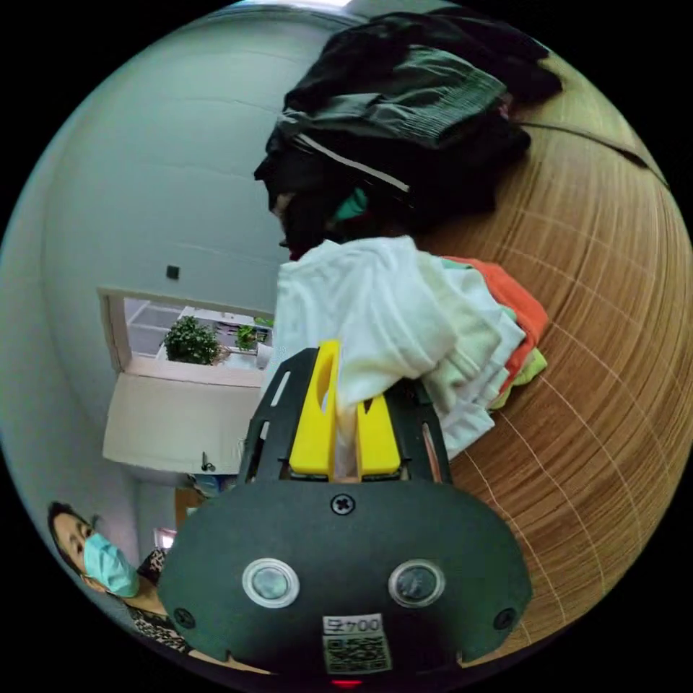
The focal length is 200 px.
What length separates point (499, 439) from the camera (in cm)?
13.9

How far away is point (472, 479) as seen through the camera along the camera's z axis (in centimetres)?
14.8

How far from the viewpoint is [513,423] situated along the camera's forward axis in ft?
0.432

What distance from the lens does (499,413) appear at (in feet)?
0.473
